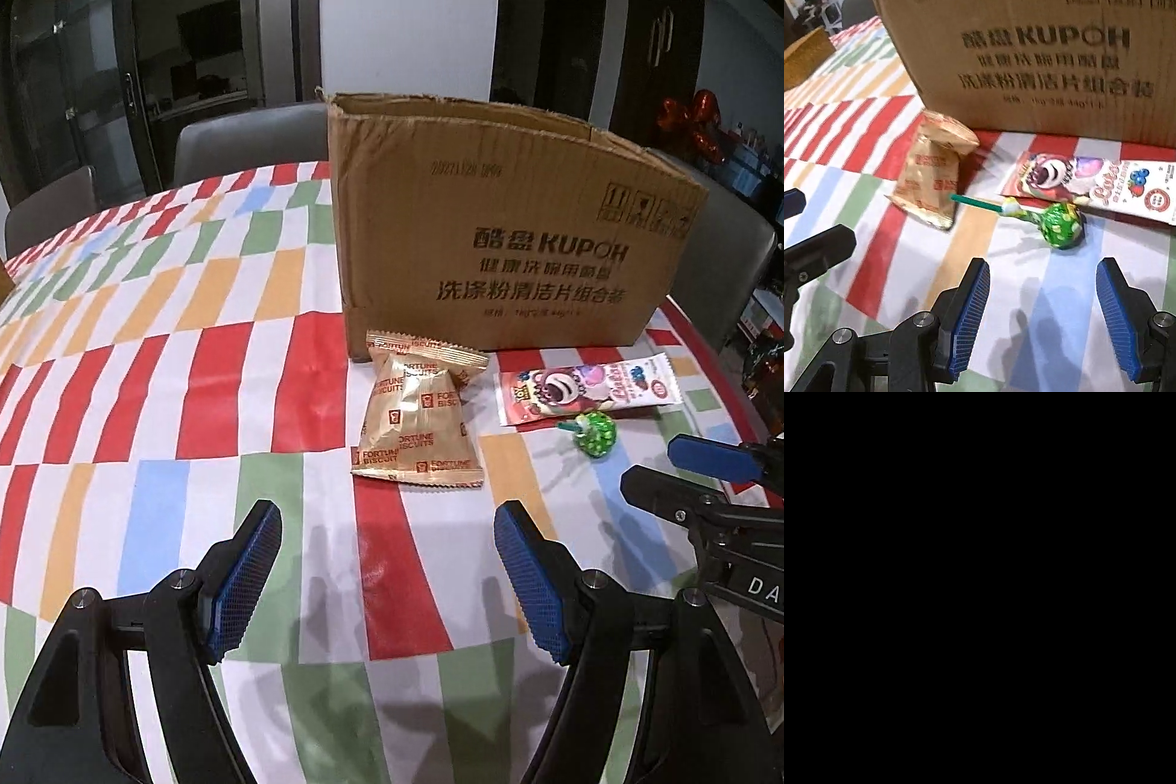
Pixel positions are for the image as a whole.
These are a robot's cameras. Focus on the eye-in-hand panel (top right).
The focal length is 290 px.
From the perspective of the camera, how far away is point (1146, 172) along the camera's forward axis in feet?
0.452

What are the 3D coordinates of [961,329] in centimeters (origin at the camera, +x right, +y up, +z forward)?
(-0.7, -4.0, 8.1)

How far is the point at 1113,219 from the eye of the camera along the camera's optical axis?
0.529ft

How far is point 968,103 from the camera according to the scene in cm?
21.9

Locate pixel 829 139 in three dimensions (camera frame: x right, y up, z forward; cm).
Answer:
(-20.9, 7.3, 35.0)

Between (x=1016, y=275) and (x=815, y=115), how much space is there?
0.446 metres

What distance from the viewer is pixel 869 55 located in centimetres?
50.4

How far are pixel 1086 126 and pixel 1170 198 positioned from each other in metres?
0.087

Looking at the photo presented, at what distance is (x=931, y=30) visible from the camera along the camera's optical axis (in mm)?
167

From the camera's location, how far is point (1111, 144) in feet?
0.624

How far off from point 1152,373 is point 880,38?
69.0 cm

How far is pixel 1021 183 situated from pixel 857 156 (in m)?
0.200

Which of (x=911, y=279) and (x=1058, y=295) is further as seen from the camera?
(x=911, y=279)

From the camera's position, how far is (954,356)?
0.237 ft

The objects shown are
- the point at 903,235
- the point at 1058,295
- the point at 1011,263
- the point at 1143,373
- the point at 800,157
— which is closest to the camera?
the point at 1143,373

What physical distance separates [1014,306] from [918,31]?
0.186 meters

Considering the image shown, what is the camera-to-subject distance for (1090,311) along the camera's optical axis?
13.8cm

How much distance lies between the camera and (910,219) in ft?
0.716

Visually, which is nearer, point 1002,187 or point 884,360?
point 884,360

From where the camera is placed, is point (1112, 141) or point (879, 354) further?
point (1112, 141)

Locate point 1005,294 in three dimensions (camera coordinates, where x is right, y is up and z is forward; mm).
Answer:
(14, -58, 161)

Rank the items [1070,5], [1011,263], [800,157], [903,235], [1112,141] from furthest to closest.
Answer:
1. [800,157]
2. [903,235]
3. [1112,141]
4. [1011,263]
5. [1070,5]

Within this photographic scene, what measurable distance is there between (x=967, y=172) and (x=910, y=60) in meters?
0.099
